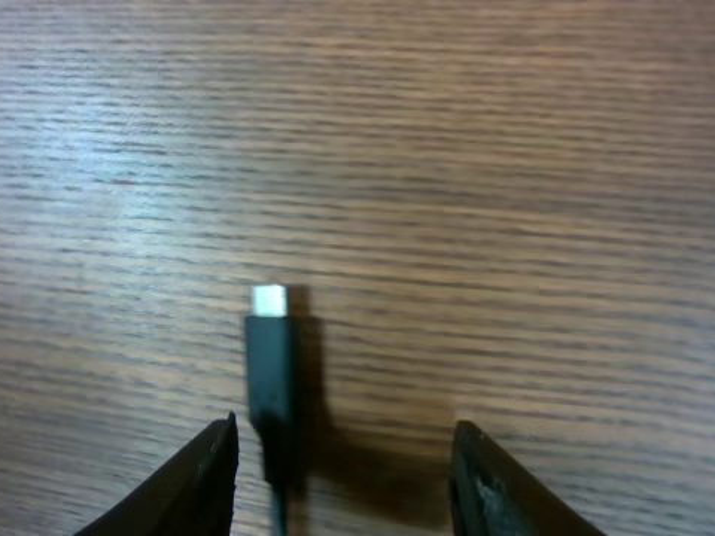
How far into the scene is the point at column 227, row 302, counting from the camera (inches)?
4.1in

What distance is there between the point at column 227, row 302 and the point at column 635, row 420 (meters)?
0.084m

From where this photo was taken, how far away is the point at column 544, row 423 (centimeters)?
9.5cm

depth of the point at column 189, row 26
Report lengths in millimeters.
104mm

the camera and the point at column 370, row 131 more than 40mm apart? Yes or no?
Yes

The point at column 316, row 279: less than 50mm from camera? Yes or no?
No

